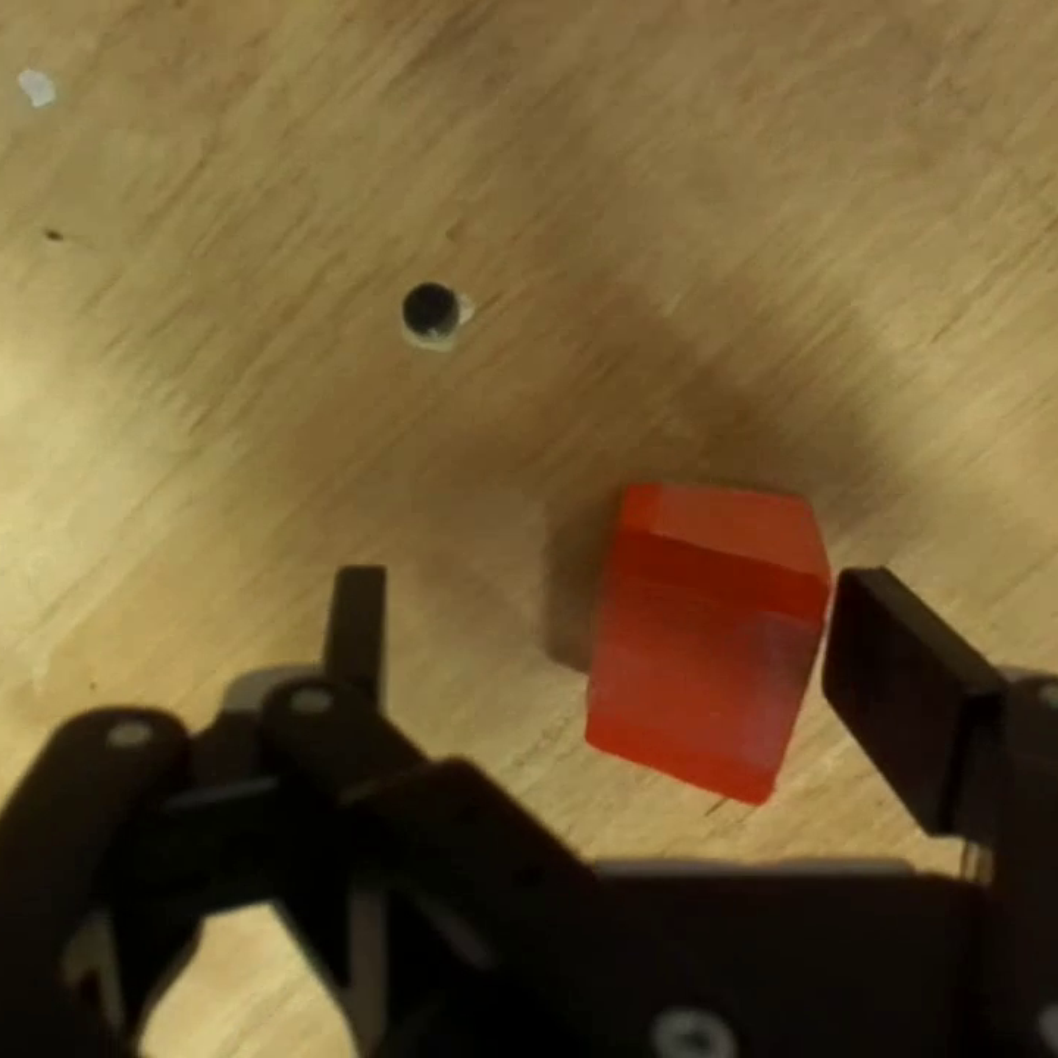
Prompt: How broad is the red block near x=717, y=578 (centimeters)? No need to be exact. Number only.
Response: 3

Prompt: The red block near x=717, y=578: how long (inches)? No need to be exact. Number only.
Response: 2

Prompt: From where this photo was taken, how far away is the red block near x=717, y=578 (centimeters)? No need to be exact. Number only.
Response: 16

